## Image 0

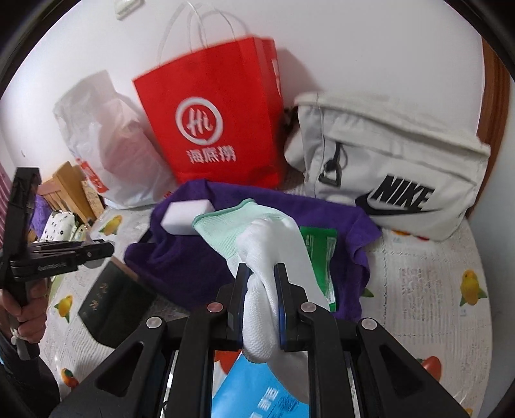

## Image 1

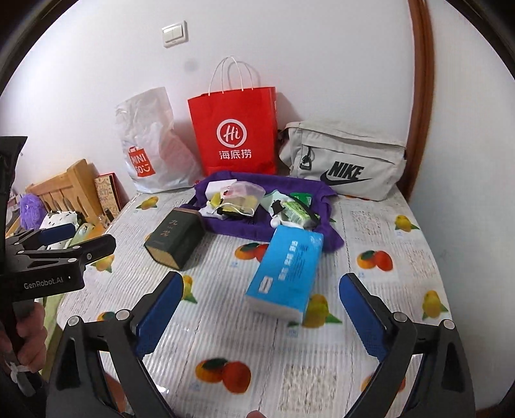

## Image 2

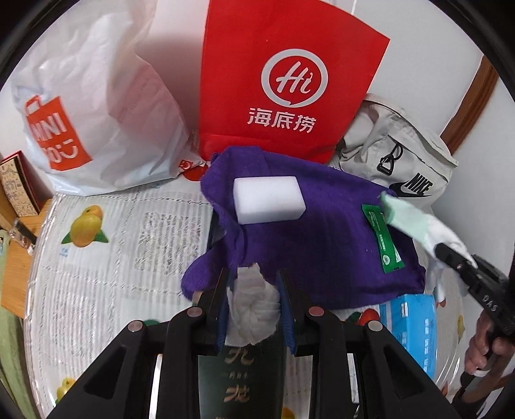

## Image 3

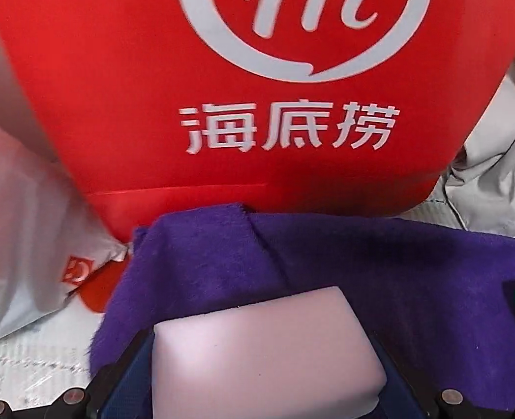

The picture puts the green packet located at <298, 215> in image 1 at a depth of 40 cm.
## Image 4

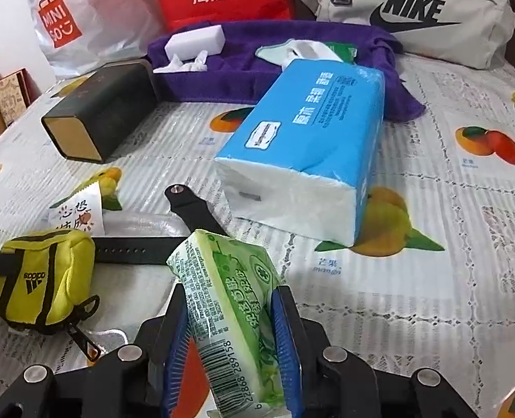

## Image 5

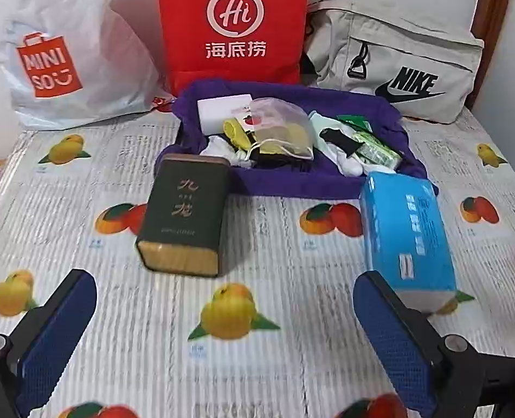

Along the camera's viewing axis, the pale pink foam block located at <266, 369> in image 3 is 9 cm out.
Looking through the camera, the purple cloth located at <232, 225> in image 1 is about 42 cm away.
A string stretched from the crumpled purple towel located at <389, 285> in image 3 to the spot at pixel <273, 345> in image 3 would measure 11 cm.
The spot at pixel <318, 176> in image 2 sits 30 cm from the camera.
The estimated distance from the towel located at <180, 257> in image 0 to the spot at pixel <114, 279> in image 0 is 11 cm.
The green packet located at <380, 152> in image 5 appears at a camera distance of 42 cm.
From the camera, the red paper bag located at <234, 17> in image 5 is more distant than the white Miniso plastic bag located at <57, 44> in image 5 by 11 cm.
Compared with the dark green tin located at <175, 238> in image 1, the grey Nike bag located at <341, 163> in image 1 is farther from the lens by 12 cm.
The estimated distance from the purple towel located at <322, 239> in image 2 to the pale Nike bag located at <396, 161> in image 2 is 21 cm.
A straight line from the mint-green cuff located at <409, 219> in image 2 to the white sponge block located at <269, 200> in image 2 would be 16 cm long.
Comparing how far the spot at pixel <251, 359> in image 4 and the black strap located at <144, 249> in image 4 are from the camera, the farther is the black strap located at <144, 249> in image 4.
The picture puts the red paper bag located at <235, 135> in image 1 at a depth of 52 cm.
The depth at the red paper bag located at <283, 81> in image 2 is 19 cm.
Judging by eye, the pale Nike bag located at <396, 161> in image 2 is 28 cm from the camera.
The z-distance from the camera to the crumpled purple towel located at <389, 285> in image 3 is 17 cm.
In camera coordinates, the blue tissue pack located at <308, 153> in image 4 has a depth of 18 cm.
